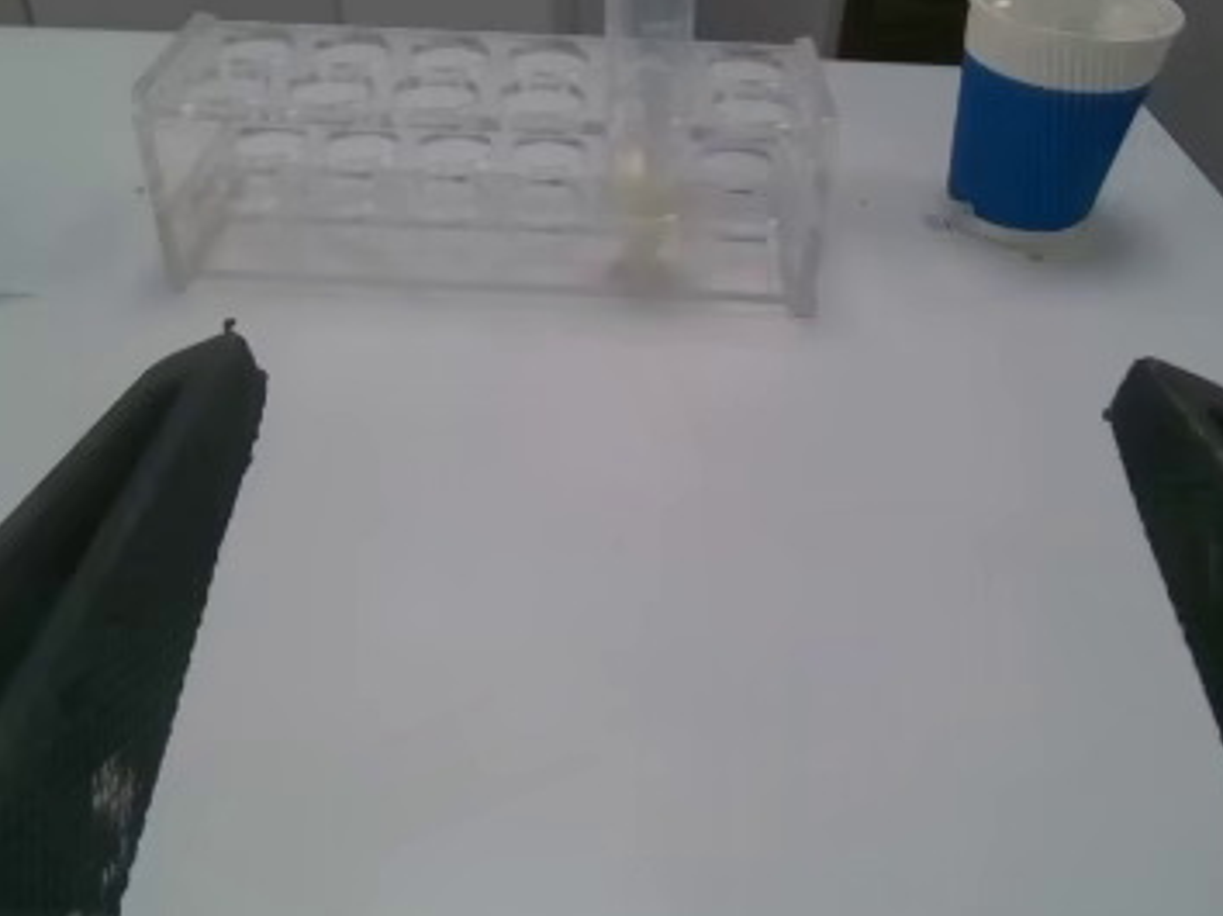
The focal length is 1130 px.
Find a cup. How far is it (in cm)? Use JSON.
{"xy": [1072, 29], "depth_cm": 40.6}
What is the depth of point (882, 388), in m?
0.382
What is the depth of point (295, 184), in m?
0.392
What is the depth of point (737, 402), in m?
0.373
